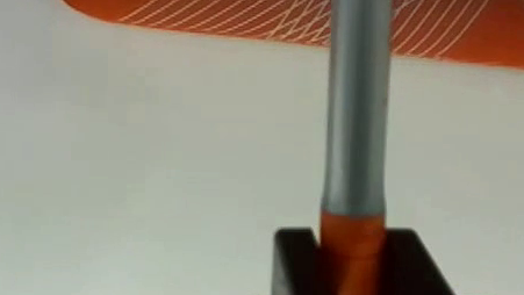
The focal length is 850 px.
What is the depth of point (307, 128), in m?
1.022
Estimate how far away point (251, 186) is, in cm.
101.7
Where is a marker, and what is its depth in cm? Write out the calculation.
Pixel: (361, 71)
Opposite edges: (329, 74), (388, 76)
Span in the image = sqrt((388 - 329)^2 + (76 - 74)^2) = 59 px
Actual span ≈ 1.1 cm
Distance from the camera = focal length * actual span / span in the image = 850 * 1.1 / 59 = 15.8 cm
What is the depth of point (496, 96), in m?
1.031
